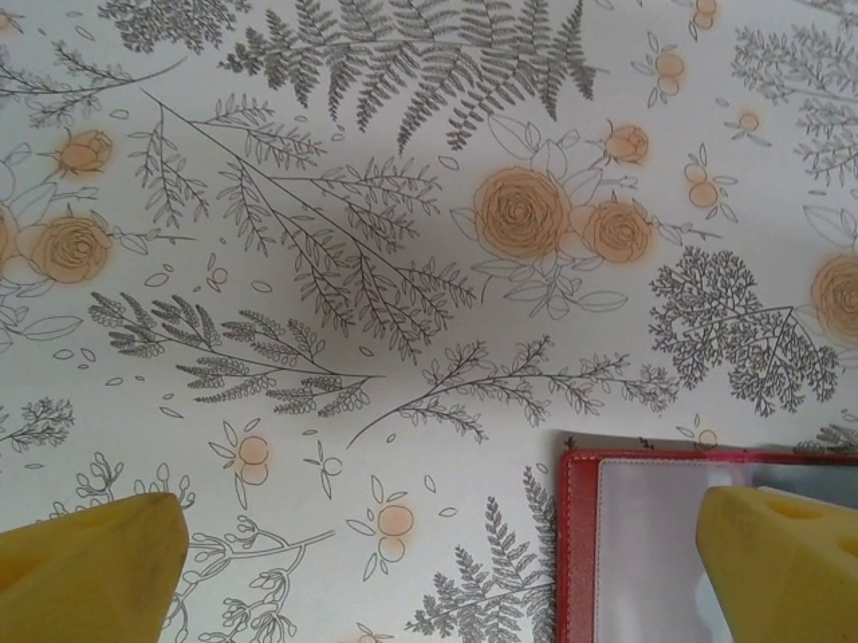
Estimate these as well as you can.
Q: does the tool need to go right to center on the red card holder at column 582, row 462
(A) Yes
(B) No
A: (A)
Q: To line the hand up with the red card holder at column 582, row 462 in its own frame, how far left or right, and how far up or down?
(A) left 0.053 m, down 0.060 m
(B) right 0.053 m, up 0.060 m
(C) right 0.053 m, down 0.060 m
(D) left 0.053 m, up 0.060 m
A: (C)
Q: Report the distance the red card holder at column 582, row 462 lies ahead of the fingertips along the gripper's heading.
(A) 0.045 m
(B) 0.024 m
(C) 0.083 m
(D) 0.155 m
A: (C)
